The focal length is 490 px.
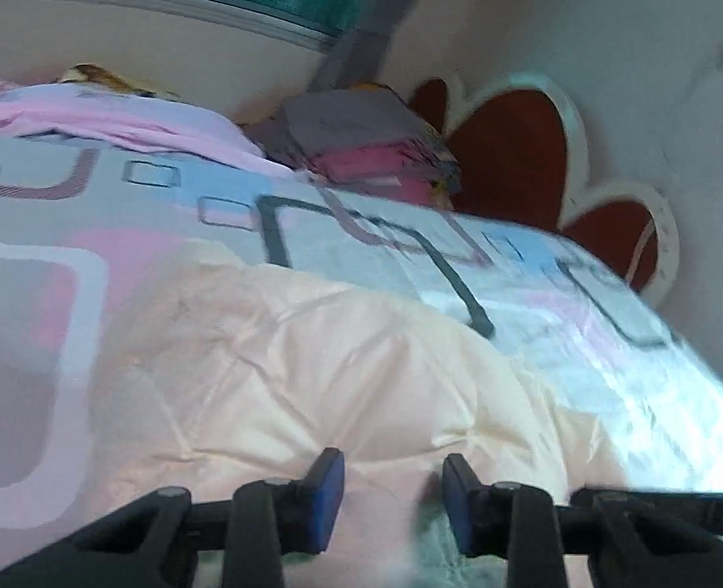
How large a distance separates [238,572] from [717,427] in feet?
2.586

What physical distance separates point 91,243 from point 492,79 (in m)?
1.794

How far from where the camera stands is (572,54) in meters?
1.485

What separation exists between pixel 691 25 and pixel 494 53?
2.817ft

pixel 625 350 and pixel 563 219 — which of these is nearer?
pixel 625 350

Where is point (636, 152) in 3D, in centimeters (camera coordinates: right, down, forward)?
(80.0, -44.8, 125.8)

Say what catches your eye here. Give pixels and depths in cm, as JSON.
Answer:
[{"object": "bed", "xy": [4, 324], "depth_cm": 26.5}, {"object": "headboard", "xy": [514, 160], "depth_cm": 158.1}]

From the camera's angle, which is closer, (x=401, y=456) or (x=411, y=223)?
(x=401, y=456)

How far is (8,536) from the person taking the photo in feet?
0.539

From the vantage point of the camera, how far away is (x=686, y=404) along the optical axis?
608mm

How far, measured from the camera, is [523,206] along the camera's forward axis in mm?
1528

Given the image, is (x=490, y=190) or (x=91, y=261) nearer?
(x=91, y=261)

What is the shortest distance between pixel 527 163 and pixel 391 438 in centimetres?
155.4

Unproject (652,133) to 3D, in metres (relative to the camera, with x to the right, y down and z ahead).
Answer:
(0.836, -0.501, 1.210)

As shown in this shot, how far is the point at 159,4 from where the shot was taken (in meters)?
1.507

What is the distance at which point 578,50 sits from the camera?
1460 mm

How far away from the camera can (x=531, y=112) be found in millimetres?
1532

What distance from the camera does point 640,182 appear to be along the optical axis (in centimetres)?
121.4
